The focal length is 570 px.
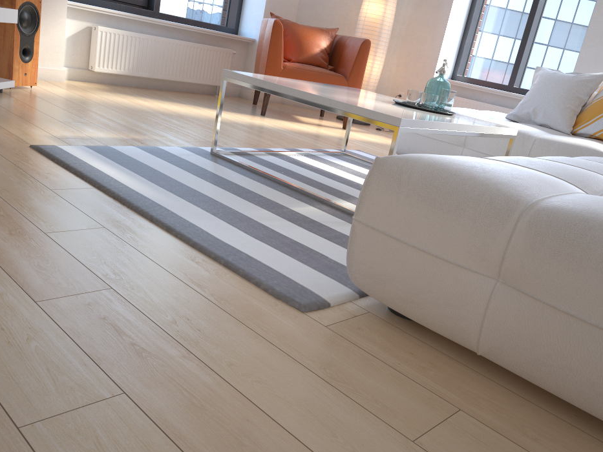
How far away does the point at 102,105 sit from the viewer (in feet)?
12.5

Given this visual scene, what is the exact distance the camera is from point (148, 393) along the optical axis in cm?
101

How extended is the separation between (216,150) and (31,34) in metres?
1.65

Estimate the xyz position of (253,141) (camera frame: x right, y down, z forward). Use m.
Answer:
(-0.31, -0.54, 3.65)

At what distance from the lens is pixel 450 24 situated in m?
5.60

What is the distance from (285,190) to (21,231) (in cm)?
121

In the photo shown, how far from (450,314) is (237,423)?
0.59 metres

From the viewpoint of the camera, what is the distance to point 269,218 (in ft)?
6.90

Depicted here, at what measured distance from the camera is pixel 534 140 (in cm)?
329

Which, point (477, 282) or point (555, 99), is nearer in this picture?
point (477, 282)

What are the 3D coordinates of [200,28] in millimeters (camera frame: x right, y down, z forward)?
(-928, -1811, 5248)

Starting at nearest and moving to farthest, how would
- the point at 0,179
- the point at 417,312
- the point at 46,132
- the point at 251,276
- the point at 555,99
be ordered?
the point at 417,312, the point at 251,276, the point at 0,179, the point at 46,132, the point at 555,99

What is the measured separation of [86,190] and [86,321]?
3.11 ft

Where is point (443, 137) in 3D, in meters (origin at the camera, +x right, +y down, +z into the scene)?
(0.90, -0.57, 3.66)

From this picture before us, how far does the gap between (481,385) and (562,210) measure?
421 mm

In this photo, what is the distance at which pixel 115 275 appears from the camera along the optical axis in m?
1.44

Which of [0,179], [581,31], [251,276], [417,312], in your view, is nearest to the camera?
[417,312]

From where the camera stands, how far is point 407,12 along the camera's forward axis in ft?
19.2

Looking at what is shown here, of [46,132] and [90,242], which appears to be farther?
[46,132]

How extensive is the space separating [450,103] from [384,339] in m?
1.83

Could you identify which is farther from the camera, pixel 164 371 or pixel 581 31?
pixel 581 31

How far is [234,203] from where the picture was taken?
2.20 m

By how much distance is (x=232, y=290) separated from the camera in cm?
149
